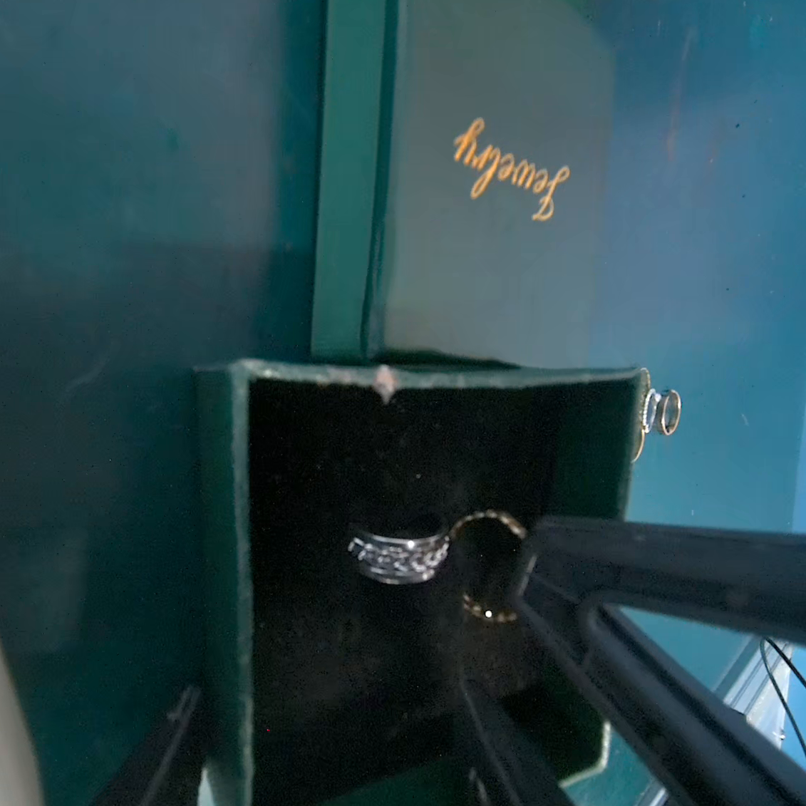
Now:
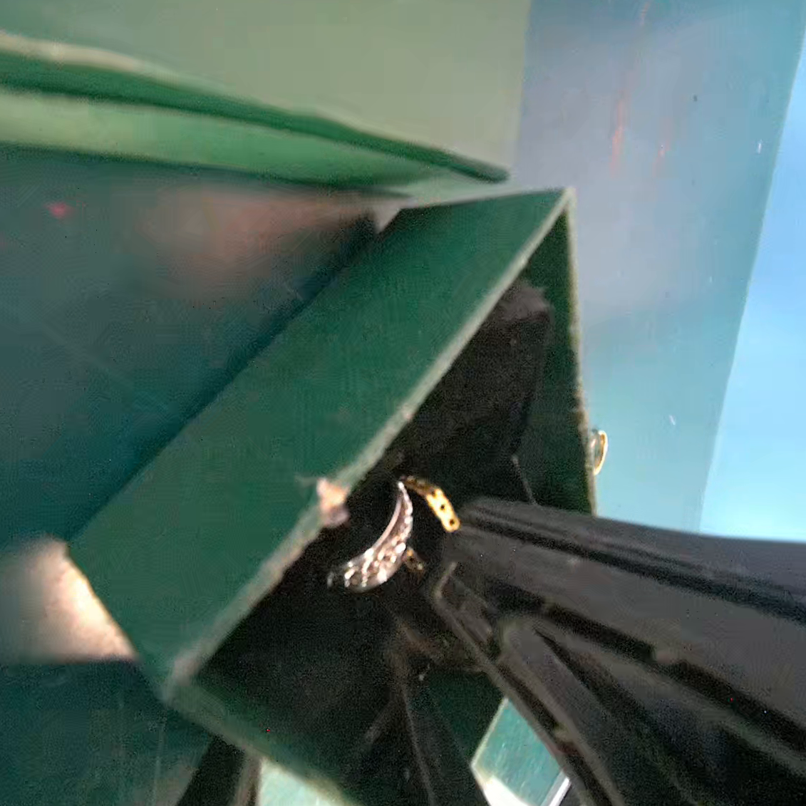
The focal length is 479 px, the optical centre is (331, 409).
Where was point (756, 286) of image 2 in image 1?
out of view
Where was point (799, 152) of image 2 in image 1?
out of view
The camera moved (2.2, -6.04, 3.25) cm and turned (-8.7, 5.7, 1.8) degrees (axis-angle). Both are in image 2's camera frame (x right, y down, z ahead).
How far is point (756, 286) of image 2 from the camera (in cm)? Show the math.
Match in image 1: out of view, so can't triangulate
Depth by eye ≈ 38.4 cm
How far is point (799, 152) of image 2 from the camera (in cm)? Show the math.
Match in image 1: out of view, so can't triangulate
Depth by eye ≈ 35.1 cm
